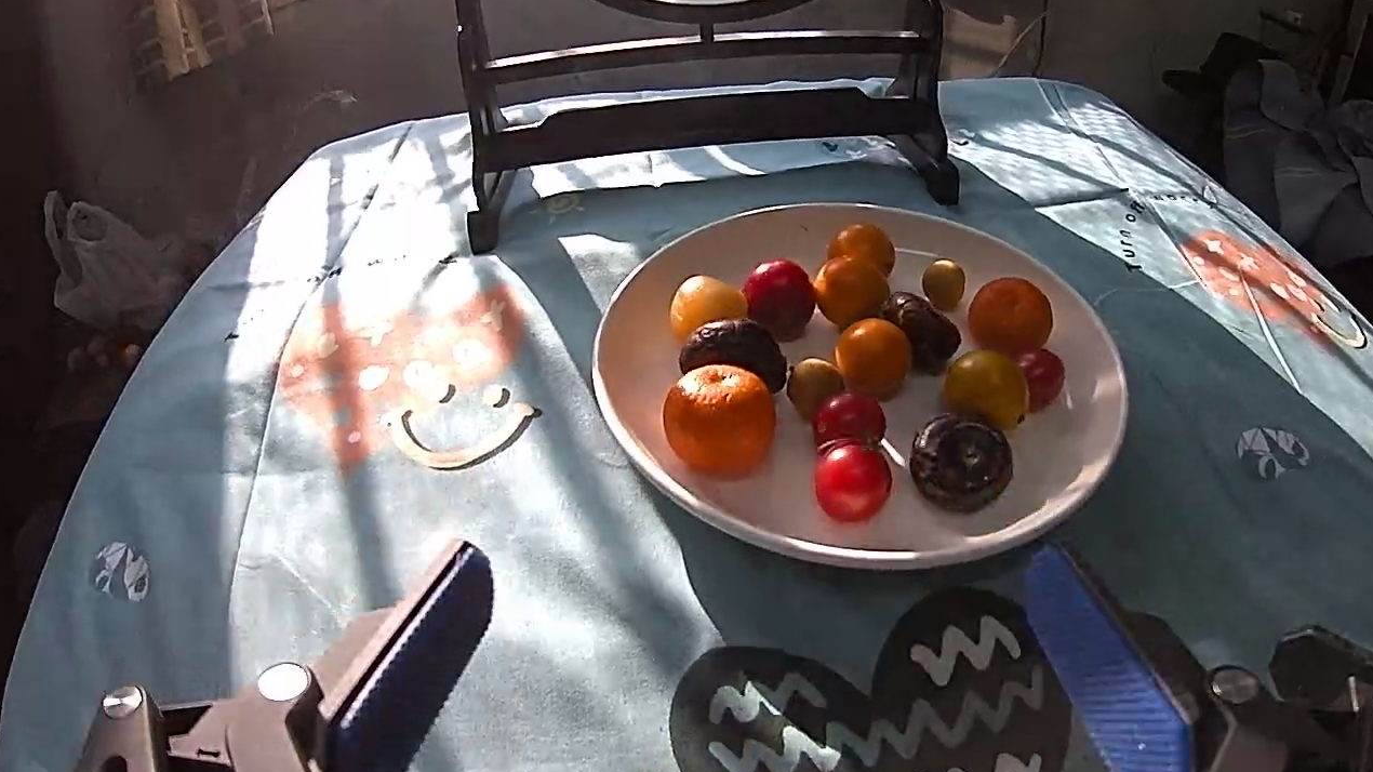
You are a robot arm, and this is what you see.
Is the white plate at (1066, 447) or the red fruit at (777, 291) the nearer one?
the white plate
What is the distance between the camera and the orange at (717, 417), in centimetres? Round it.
26 cm
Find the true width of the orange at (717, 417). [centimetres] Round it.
5 cm
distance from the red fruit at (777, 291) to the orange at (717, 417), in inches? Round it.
4 in
